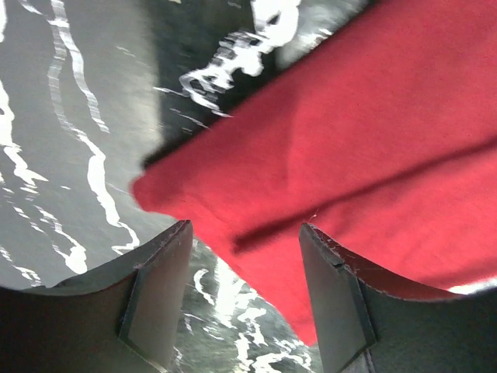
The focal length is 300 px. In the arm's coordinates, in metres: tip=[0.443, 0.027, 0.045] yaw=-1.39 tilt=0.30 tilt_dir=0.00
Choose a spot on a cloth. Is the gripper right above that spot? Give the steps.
Cloth: at (368, 144)
Where the gripper would land: (243, 193)
Error right in the image ~ 0.067 m
Error up in the image ~ 0.031 m
Image right, in the arm's axes = (cos(yaw), sin(yaw)) = (cos(-1.39), sin(-1.39)) = (0.180, -0.984)
Image up, in the arm's axes = (-sin(yaw), cos(yaw)) = (0.984, 0.180)
Move = error right * image right + error up * image up = 0.067 * (0.180, -0.984) + 0.031 * (0.984, 0.180) = (0.043, -0.060) m
Goal = tip + move = (0.443, 0.027) + (0.043, -0.060) = (0.486, -0.033) m
Distance to move = sqrt(0.043**2 + (-0.060)**2) = 0.074 m
Lined up (within 0.02 m)? 0.074 >= 0.02, so no
